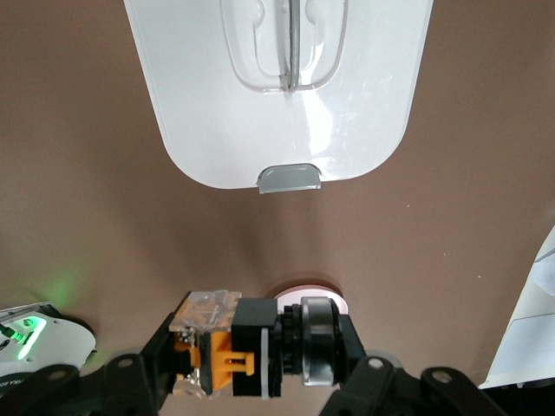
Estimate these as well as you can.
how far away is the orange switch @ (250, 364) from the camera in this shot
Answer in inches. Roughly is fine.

around 5 inches

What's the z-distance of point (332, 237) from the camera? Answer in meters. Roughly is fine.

around 0.61 meters

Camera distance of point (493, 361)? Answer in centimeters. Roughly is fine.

around 98 centimeters

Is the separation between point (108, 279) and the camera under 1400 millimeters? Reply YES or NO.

YES

